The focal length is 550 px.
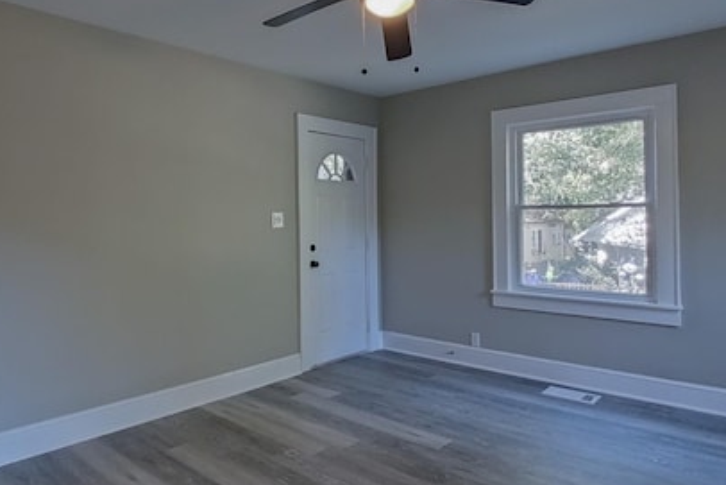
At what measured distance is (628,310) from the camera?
13.8ft

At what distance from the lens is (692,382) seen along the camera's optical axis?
159 inches

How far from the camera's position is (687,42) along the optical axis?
3.90 metres

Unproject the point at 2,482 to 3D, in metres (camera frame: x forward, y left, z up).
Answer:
(2.69, 1.84, -1.22)

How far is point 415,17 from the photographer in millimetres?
3288

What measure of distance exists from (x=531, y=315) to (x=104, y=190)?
3.39 meters

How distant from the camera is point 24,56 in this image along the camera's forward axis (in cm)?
287

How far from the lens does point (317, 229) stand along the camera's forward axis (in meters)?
4.86

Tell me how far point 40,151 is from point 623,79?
3.96 m

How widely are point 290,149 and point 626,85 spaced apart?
2.55 m

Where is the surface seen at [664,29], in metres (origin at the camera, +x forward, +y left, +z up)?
(3.77, -1.95, 1.40)

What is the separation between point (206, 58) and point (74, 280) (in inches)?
71.9

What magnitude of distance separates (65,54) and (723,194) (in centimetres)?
426

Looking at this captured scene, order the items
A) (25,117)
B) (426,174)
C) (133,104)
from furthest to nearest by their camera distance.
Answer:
(426,174) → (133,104) → (25,117)

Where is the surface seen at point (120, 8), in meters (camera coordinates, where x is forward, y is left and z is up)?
(2.93, 1.38, 1.33)

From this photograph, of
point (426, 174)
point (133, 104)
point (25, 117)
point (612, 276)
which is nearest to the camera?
point (25, 117)

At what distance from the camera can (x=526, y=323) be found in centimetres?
469

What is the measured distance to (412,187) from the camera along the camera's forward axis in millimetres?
5302

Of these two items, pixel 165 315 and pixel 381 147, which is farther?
pixel 381 147

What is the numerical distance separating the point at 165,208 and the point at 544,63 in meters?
3.12

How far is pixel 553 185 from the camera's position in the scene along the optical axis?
4563 millimetres

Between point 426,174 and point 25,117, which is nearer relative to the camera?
point 25,117
